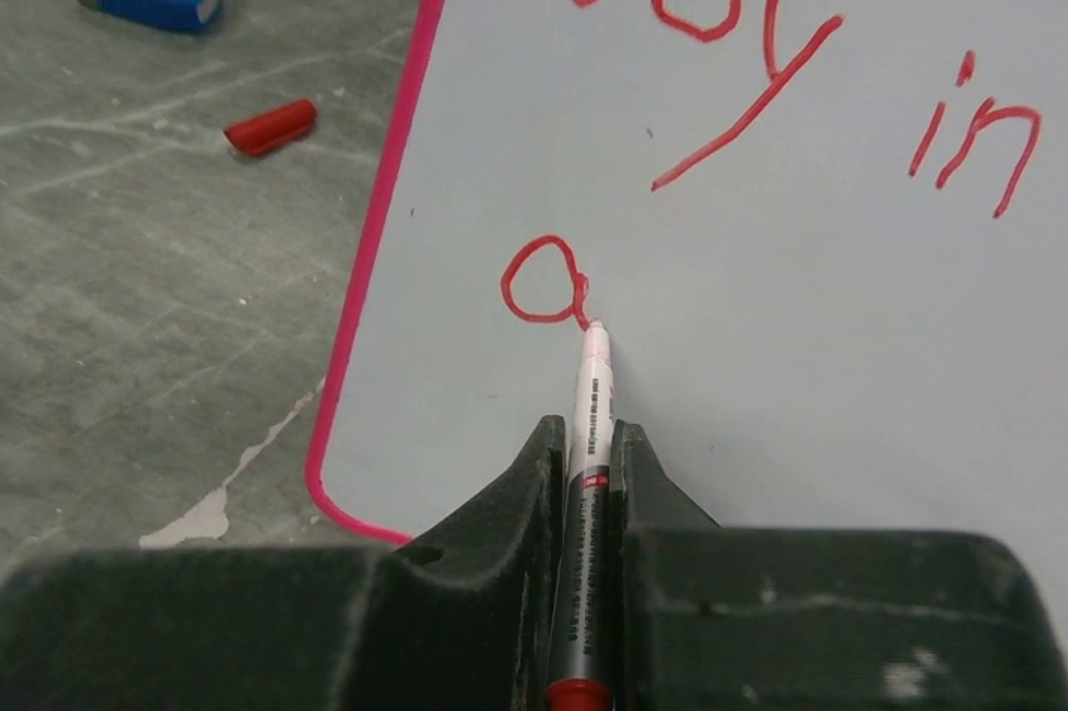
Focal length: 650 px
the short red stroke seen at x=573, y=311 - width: 3 cm
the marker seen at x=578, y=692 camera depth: 9 cm
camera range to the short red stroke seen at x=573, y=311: 21 cm
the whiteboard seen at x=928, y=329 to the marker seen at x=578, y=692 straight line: 17 cm
